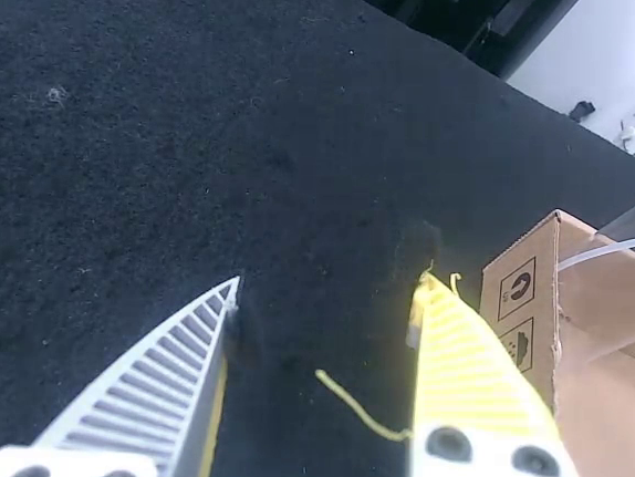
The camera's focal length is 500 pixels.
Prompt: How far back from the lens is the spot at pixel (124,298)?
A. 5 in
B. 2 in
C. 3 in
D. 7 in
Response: D. 7 in

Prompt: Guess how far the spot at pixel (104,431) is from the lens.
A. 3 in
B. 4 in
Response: A. 3 in

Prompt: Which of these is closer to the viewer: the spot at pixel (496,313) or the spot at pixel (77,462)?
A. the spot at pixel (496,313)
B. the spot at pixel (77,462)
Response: B. the spot at pixel (77,462)

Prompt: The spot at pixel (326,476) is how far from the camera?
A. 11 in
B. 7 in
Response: B. 7 in

